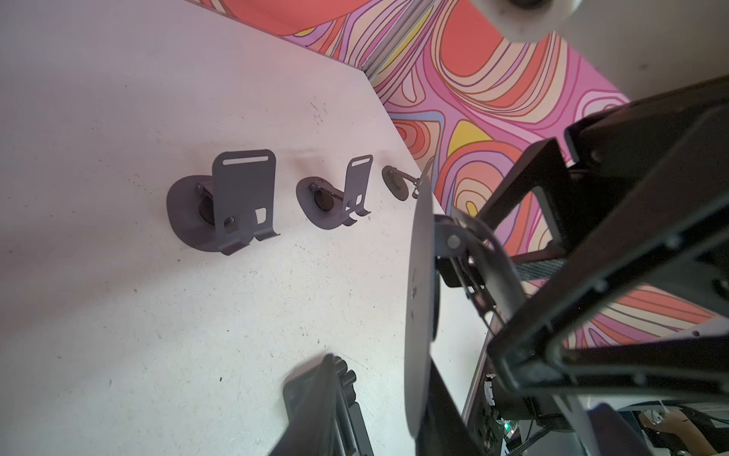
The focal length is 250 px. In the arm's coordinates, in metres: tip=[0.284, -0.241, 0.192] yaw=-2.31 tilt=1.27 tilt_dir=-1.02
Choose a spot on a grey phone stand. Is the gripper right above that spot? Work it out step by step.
Grey phone stand: at (218, 227)
Going straight down, the gripper lands at: (211, 410)
Offset right in the picture ≈ -0.051 m (measured in the arm's xy plane; from this camera angle, the point appears right of the landing spot)
Offset up in the picture ≈ 0.116 m
Picture right, in the arm's axes = (cos(yaw), sin(yaw)) = (cos(-2.31), sin(-2.31)) = (-0.674, -0.739)
Picture up, in the arm's axes = (-sin(yaw), cos(yaw)) = (0.739, -0.674)
Move = offset right × picture right + offset up × picture up = -0.051 × (-0.674, -0.739) + 0.116 × (0.739, -0.674) = (0.120, -0.040) m
New position = tip + move = (0.284, -0.241) + (0.120, -0.040) = (0.404, -0.281) m
Length of the move = √(0.120² + (-0.040)²) = 0.126 m
Lined up (within 0.02 m)? 0.126 ≥ 0.02, so no
